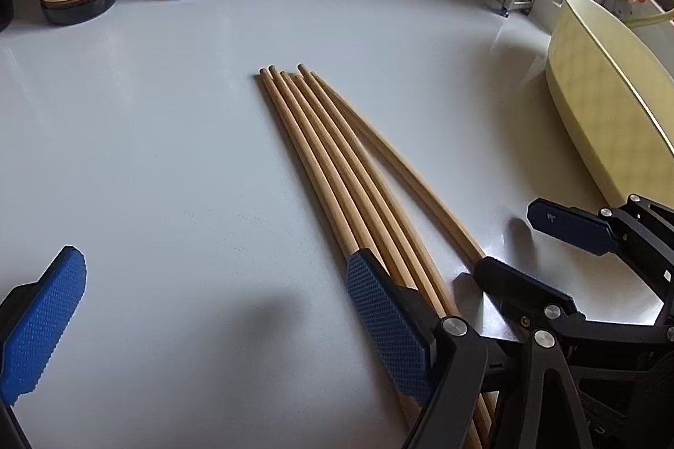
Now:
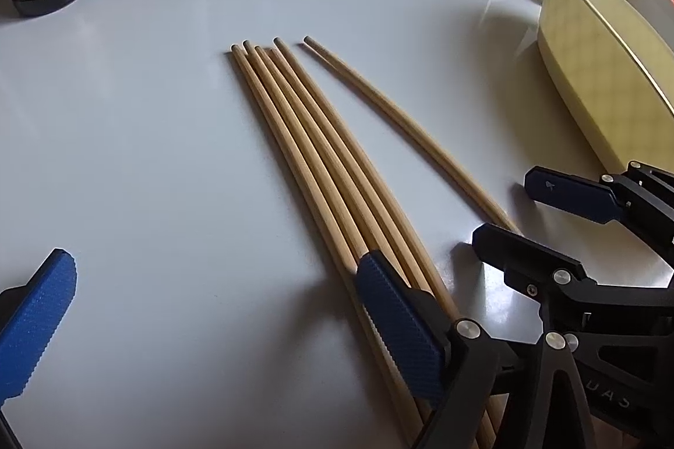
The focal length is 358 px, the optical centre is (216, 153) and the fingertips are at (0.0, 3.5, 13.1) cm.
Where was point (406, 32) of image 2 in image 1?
[420, 61]
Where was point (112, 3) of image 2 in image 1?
[142, 17]
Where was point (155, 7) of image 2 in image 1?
[184, 25]
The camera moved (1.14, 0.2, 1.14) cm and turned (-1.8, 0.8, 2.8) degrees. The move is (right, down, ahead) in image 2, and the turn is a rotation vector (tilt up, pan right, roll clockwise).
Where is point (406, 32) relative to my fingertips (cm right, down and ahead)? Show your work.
In image 1: (420, 61)
Lens distortion: too large to triangulate
Depth by eye ≈ 21.1 cm
Right of the camera ≈ 13.0 cm
Down from the camera ≈ -8.3 cm
Offset = (right, down, depth) − fingertips = (13.0, -8.3, 21.1) − (0.0, 3.5, 13.1) = (13.0, -11.8, 8.0) cm
If I closed now, would that point be between the fingertips? no
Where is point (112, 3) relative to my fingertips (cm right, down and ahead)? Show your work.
In image 1: (142, 17)
Lens distortion: too large to triangulate
Depth by eye ≈ 24.1 cm
Right of the camera ≈ -7.7 cm
Down from the camera ≈ -11.1 cm
Offset = (right, down, depth) − fingertips = (-7.7, -11.1, 24.1) − (0.0, 3.5, 13.1) = (-7.7, -14.6, 11.0) cm
If I closed now, would that point be between the fingertips? no
